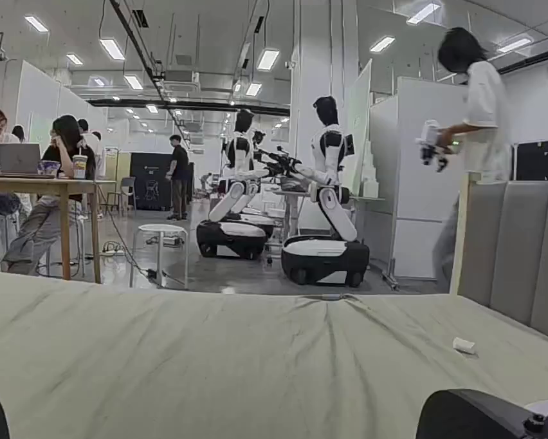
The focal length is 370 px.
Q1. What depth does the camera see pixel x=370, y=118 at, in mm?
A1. roughly 3755 millimetres

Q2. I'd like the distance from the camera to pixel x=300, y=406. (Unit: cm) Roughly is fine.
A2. roughly 45 centimetres

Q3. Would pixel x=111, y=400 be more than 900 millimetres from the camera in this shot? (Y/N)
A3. N

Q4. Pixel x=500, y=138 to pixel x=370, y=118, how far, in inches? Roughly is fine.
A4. roughly 92 inches

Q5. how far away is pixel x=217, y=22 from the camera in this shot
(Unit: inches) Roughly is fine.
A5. roughly 309 inches

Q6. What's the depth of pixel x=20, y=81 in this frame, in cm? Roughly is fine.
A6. roughly 539 centimetres

